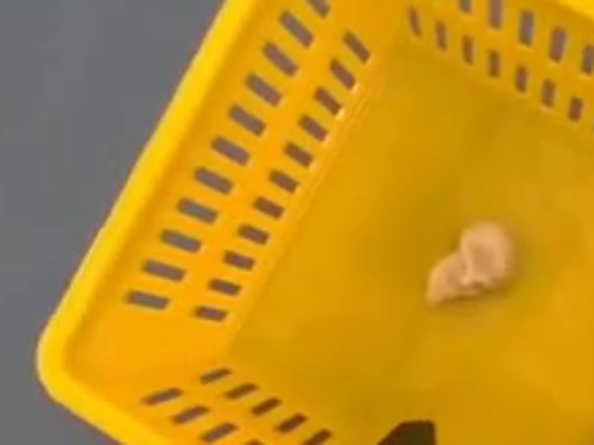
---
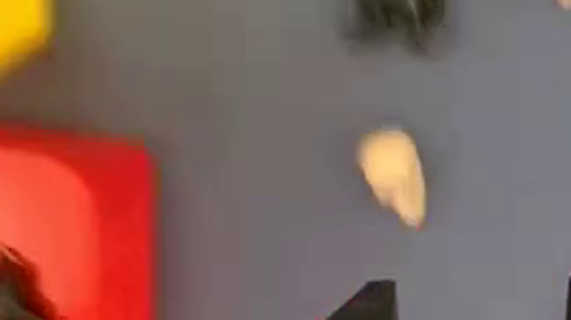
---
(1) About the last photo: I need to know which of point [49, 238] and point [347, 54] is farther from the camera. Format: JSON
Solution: {"value": "point [49, 238]"}
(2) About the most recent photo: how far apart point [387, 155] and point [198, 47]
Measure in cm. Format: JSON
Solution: {"value_cm": 6.0}
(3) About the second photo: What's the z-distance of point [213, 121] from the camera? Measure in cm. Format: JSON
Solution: {"value_cm": 19.8}
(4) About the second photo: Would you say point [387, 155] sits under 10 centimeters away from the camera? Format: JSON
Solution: {"value": false}
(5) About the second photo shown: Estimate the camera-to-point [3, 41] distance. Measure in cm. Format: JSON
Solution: {"value_cm": 17.0}
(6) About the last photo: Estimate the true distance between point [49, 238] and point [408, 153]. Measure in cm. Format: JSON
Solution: {"value_cm": 11.2}
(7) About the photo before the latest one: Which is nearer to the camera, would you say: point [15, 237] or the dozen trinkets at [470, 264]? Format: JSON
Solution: {"value": "dozen trinkets at [470, 264]"}
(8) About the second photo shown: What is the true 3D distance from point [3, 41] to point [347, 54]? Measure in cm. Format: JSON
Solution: {"value_cm": 8.0}
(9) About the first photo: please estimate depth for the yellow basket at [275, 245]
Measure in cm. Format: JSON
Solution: {"value_cm": 21.8}
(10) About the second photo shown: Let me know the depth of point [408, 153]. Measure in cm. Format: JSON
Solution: {"value_cm": 17.4}
